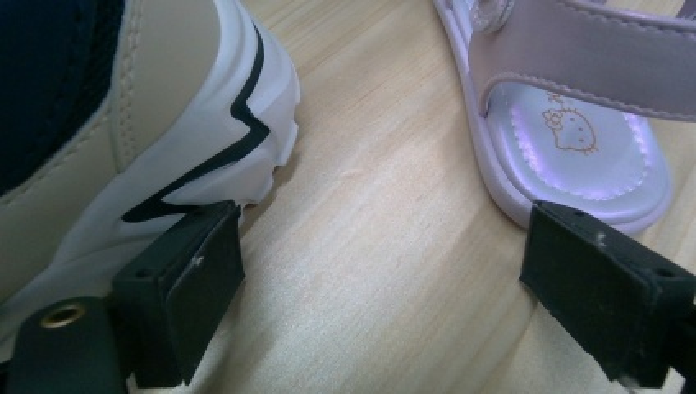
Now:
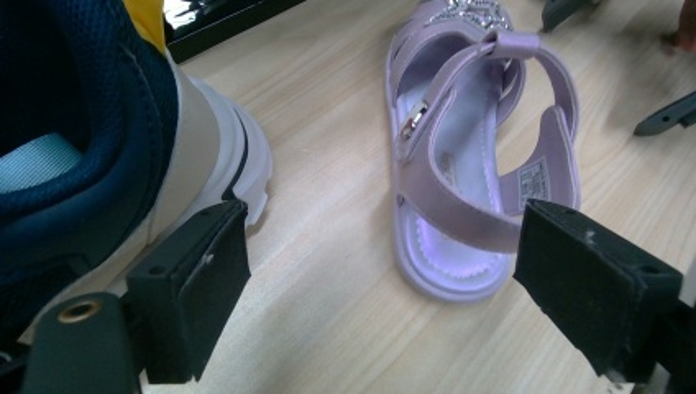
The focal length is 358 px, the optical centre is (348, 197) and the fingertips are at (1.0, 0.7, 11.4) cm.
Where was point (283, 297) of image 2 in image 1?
[335, 261]
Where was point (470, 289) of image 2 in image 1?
[620, 215]
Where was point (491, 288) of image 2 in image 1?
[653, 211]
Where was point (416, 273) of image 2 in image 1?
[529, 201]
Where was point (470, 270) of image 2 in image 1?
[612, 189]
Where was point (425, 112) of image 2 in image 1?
out of view
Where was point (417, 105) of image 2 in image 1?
out of view
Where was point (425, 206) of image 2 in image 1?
[552, 66]
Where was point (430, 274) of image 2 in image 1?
[553, 200]
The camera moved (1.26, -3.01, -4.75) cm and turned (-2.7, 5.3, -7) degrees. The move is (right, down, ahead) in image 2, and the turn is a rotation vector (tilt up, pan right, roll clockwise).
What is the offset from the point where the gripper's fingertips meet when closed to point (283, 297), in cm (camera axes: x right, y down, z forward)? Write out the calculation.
Match in image 1: (335, 261)
Lens distortion: small
Corrected for the turn = (335, 261) rotated by (2.7, -5.3, 7) degrees = (295, 240)
Disparity in y = 240 - 297 = -57 px
Pixels from centre = 240 - 197 = 43 px
Depth = (focal length · move down - pixels from centre · move ahead) / disparity = (358 · (-3.01) - 43 · (-4.75)) / (-57) = (-1077.58 - (-204.25)) / (-57) = -873.33 / (-57) = 15.3 cm
Right of the camera = (x - centre x) · depth / focal length = (283 - 348) · 15.3 / 358 = -2.8 cm
Down from the camera = (y - centre y) · depth / focal length = (297 - 197) · 15.3 / 358 = 4.3 cm
Offset = (right, down, depth) - fingertips = (-2.8, 4.3, 15.3) - (1.0, 0.7, 11.4) = (-3.8, 3.6, 3.9) cm
Between the fingers? no
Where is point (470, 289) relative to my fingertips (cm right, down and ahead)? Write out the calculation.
Match in image 1: (620, 215)
Lens distortion: small
Corrected for the turn = (620, 215) rotated by (2.7, -5.3, 7) degrees = (568, 226)
Disparity in x = 568 - 470 = 98 px
Pixels from centre = 568 - 348 = 220 px
Depth = (focal length · move right - pixels from centre · move ahead) / disparity = (358 · 1.26 - 220 · (-4.75)) / 98 = (451.08 - (-1045)) / 98 = 1496.08 / 98 = 15.3 cm
Right of the camera = (x - centre x) · depth / focal length = (470 - 348) · 15.3 / 358 = 5.2 cm
Down from the camera = (y - centre y) · depth / focal length = (289 - 197) · 15.3 / 358 = 3.9 cm
Offset = (right, down, depth) - fingertips = (5.2, 3.9, 15.3) - (1.0, 0.7, 11.4) = (4.2, 3.2, 3.9) cm
Between the fingers? no
